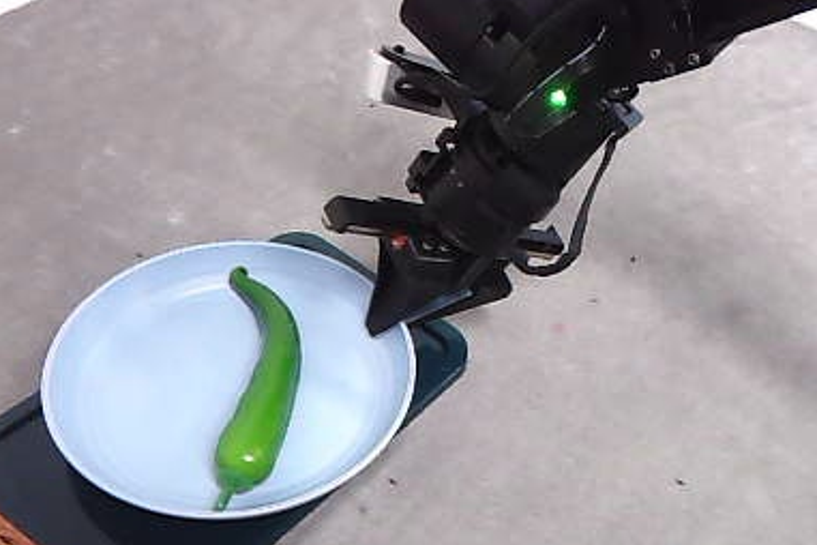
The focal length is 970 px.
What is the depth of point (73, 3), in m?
0.796
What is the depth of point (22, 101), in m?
0.714
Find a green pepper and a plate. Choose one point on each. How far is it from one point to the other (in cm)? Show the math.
Green pepper: pixel (251, 436), depth ≈ 52.0 cm
Plate: pixel (153, 359), depth ≈ 57.6 cm
Gap in the image plane ≈ 8.5 cm
Depth gap = 57.6 - 52.0 = 5.6 cm
Straight-line distance = √(gap in the image plane² + depth gap²) = √(8.5² + 5.6²) = 10.2 cm
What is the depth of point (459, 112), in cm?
48.1
